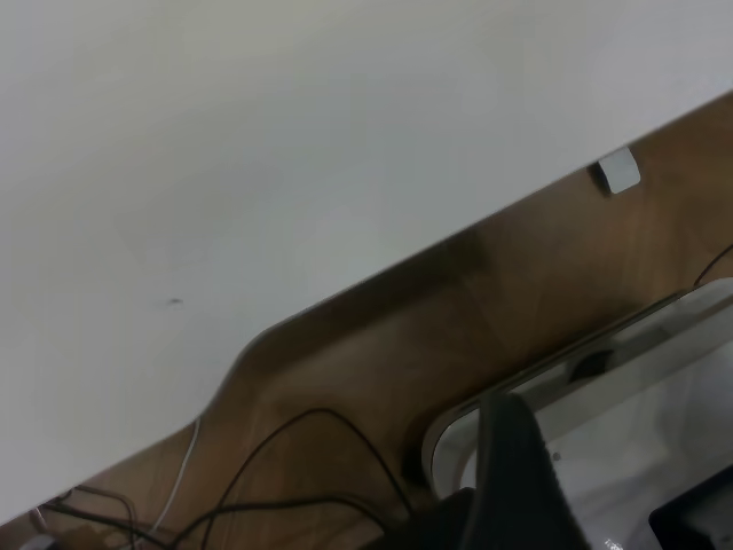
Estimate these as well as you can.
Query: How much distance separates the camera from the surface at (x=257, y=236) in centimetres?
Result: Maybe 37.4 cm.
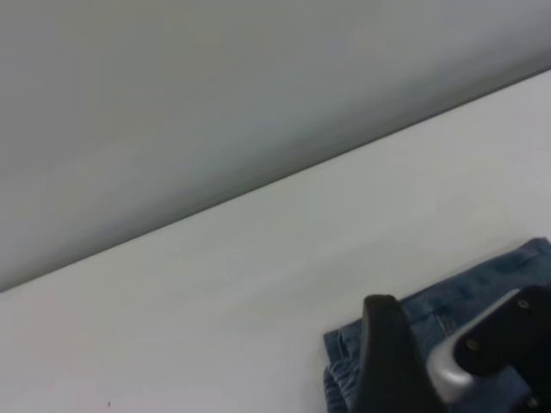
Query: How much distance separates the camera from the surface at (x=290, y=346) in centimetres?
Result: Maybe 48.5 cm.
